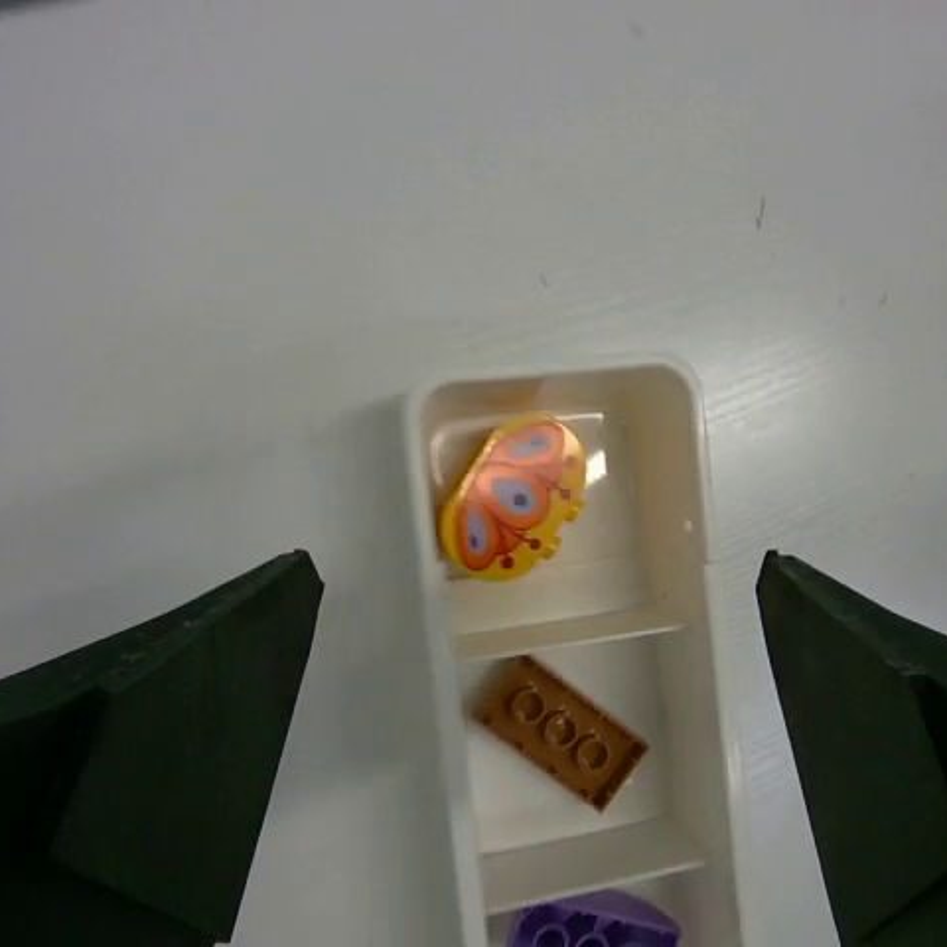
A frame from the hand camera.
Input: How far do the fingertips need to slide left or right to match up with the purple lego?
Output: Laterally, the purple lego lies away from the gripper tips by 20 mm right.
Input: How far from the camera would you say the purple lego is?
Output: Looking through the camera, the purple lego is about 288 mm away.
